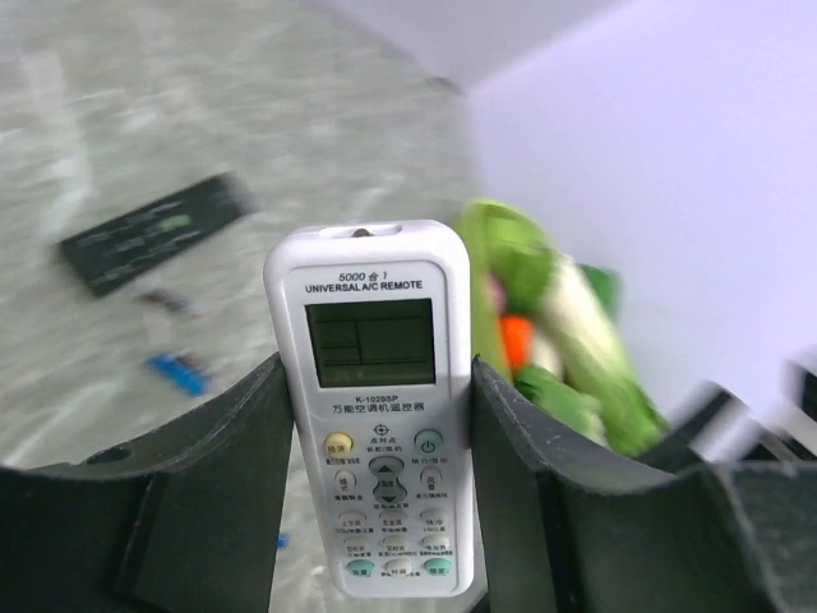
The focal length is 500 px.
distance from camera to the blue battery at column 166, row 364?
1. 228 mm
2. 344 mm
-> 2
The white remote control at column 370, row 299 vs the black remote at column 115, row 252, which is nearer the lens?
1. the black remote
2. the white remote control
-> 2
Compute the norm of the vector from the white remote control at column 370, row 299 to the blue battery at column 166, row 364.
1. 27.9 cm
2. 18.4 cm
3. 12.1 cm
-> 1
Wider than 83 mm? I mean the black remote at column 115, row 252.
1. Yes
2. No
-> 2
